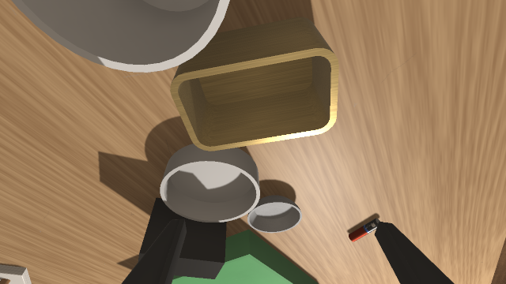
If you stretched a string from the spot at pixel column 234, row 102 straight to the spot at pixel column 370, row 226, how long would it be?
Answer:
Approximately 23.6 cm
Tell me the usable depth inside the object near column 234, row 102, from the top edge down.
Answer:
Approximately 4.7 cm
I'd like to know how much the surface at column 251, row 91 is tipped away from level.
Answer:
Approximately 0°
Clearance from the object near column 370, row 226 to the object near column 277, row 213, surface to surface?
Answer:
Approximately 9.0 cm
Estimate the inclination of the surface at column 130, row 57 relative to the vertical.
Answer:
Approximately 0°
